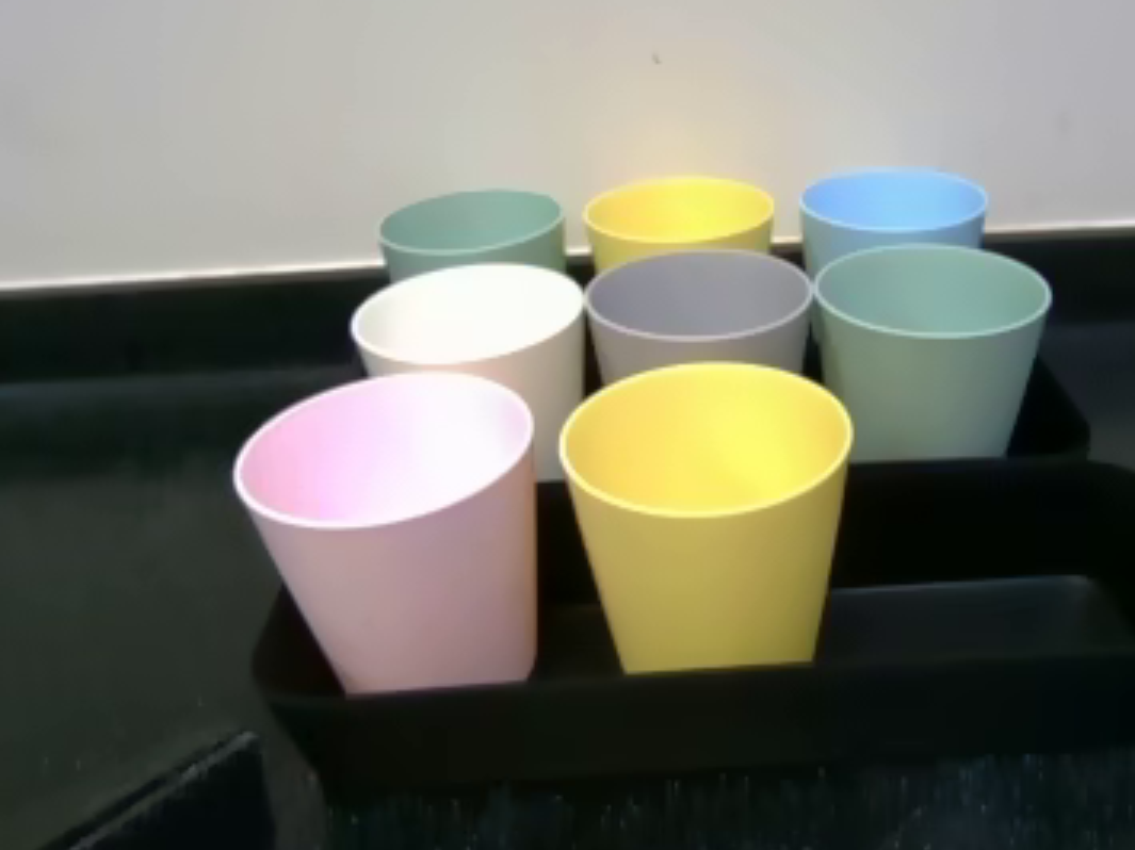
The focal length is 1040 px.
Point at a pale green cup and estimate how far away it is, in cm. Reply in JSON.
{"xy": [931, 311], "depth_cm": 37.2}
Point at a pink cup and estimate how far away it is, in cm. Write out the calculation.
Location: (385, 484)
Opposite edges: (378, 380), (401, 689)
Span in the image = sqrt((401 - 378)**2 + (689 - 380)**2) = 310 px
Real span ~ 8.8 cm
Distance from the camera = focal length * real span / span in the image = 1040 * 8.8 / 310 = 29.5 cm
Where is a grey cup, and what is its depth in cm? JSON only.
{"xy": [698, 305], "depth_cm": 37.7}
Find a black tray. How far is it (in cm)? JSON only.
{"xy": [1031, 624], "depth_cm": 33.1}
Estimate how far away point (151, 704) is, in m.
0.32
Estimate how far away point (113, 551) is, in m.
0.39
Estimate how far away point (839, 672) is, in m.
0.26
